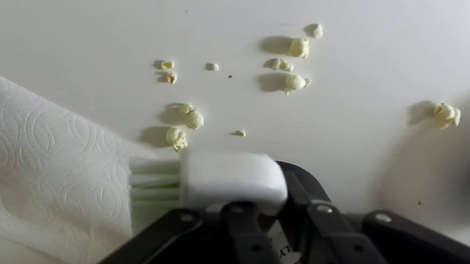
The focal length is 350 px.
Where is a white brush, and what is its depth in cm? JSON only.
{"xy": [214, 177], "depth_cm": 13.5}
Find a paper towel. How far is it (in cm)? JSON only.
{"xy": [13, 168], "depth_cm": 32.4}
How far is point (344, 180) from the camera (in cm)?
36.9
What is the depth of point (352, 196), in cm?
38.2
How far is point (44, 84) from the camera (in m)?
0.291
